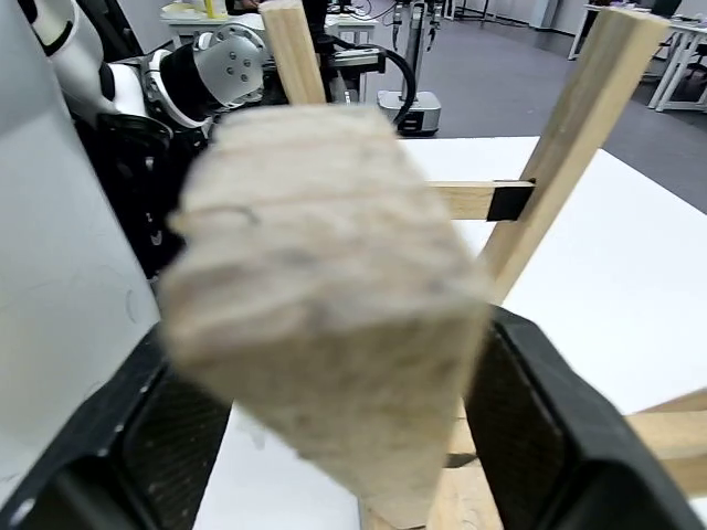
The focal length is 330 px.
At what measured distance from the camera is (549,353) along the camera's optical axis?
0.212 ft

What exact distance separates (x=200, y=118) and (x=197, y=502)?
356mm

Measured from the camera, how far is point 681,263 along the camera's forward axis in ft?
1.29

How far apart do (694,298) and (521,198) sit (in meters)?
0.32

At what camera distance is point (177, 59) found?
0.30 meters

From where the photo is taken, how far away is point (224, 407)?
7.9 centimetres

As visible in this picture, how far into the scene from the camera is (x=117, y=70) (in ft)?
1.00

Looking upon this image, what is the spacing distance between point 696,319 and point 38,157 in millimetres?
519

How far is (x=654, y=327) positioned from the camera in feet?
1.06

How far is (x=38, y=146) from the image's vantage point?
14.0 cm

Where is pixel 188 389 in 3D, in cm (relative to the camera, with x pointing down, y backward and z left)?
(2.0, -6.7, 3.2)

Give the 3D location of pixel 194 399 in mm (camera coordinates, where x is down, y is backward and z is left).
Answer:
(23, -69, 31)

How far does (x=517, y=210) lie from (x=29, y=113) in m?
0.24

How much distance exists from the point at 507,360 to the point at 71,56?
1.214 ft

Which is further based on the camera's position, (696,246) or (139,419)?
(696,246)

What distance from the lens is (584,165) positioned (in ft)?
0.56

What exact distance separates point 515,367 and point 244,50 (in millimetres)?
341

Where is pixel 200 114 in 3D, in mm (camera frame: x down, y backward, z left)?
(-168, -327, 143)

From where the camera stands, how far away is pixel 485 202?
0.19 metres
